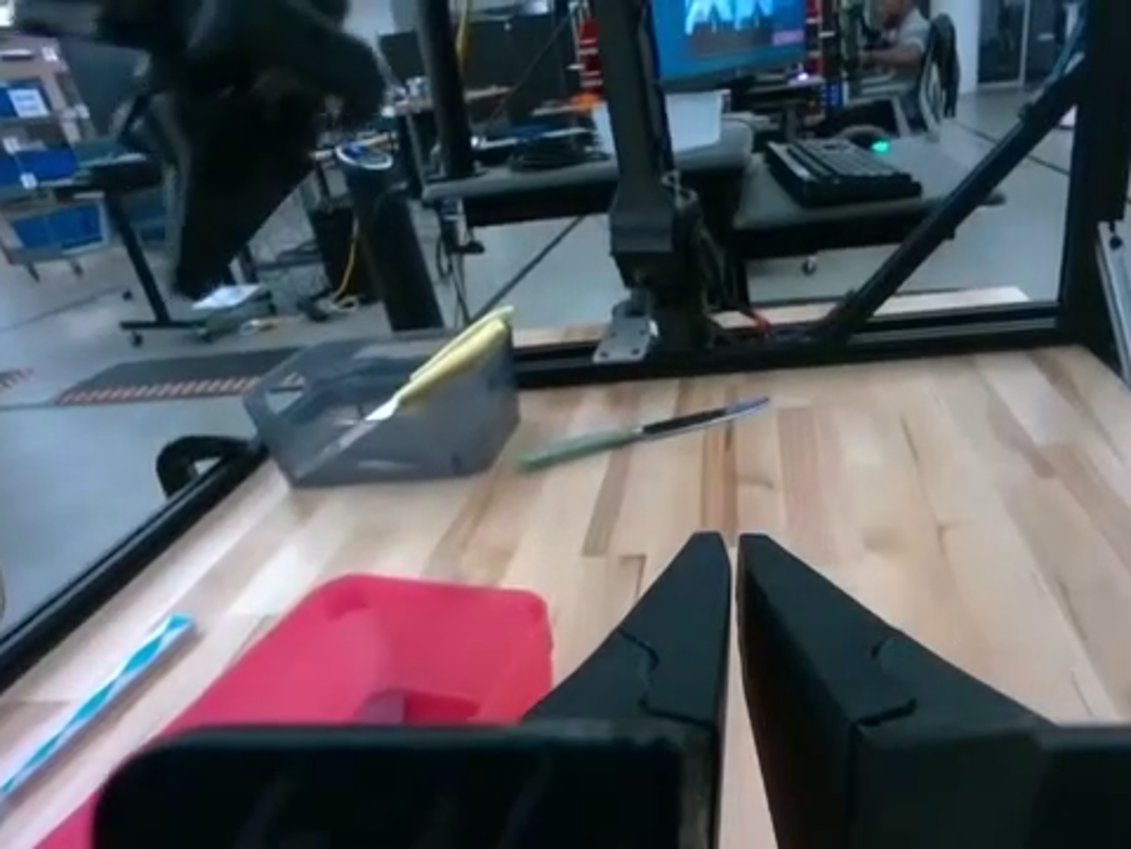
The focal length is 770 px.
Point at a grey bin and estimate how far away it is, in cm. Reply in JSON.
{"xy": [312, 399], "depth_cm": 68.7}
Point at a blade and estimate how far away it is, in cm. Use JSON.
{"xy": [741, 409], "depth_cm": 64.3}
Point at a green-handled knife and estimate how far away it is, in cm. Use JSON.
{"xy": [604, 439], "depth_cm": 61.5}
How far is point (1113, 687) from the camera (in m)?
0.34
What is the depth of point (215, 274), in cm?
32.4
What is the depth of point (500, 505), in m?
0.55
